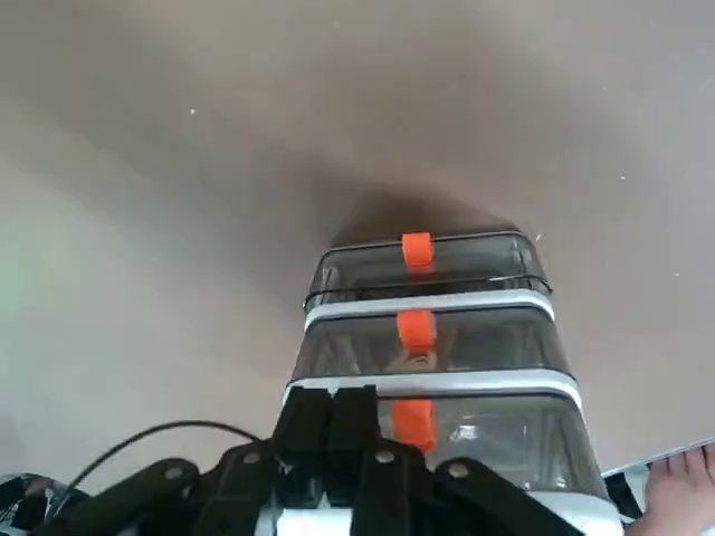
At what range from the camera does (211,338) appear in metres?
0.344

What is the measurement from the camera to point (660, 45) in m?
0.182

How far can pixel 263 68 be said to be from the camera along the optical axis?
20.8cm

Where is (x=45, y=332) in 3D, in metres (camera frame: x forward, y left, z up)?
(0.365, 0.269, -0.051)

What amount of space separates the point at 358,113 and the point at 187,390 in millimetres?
304

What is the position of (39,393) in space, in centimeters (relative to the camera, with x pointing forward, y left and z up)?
(43.2, 32.4, -12.2)

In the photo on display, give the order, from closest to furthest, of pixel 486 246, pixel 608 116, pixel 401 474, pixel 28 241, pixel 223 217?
1. pixel 401 474
2. pixel 608 116
3. pixel 486 246
4. pixel 223 217
5. pixel 28 241

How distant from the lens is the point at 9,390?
0.435 m

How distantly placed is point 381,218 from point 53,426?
0.463m

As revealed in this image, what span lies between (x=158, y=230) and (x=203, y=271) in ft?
0.132

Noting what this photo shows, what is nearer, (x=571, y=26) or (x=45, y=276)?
(x=571, y=26)

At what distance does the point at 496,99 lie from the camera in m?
0.204

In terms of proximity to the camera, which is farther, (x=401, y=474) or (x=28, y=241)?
(x=28, y=241)

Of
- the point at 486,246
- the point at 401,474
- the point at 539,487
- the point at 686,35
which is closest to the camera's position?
the point at 401,474

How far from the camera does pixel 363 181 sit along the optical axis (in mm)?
240

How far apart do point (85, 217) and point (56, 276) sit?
0.237 feet

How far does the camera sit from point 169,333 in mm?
345

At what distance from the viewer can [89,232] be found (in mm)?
288

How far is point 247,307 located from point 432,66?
0.204 meters

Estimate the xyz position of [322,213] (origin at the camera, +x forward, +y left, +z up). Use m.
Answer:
(0.257, 0.023, 0.035)

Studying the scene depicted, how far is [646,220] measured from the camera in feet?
0.769

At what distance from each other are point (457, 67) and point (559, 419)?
0.515ft

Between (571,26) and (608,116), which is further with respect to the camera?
(608,116)
